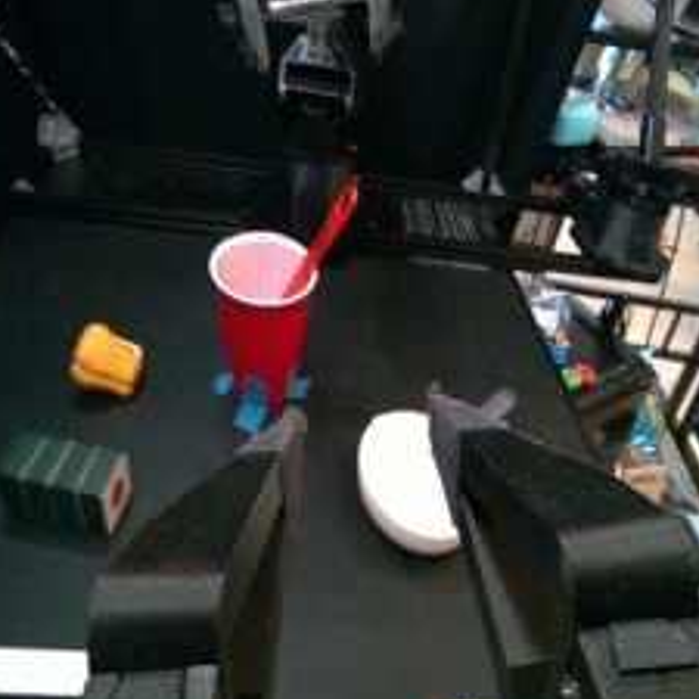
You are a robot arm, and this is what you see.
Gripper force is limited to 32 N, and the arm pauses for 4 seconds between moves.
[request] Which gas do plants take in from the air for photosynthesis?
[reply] Plants take in carbon dioxide for photosynthesis.
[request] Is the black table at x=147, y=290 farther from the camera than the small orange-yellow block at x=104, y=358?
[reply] Yes.
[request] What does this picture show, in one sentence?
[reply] It shows a robot gripper's view of a black table with a red cup, a yellow toy, a green striped block and a white rounded object on it.
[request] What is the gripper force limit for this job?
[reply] The gripper force is limited to 32 N.
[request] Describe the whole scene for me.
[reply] A dark gripper with two fingers reaches over a black tabletop that holds a red cup with a red utensil in it, a yellow toy that looks like a pepper, a green striped block and a white rounded object. Blue tape is stuck around the bottom of the cup. Behind the table are a black curtain and metal framing, with a cluttered area off to the right.
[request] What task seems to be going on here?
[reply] Picking up or moving tabletop objects.
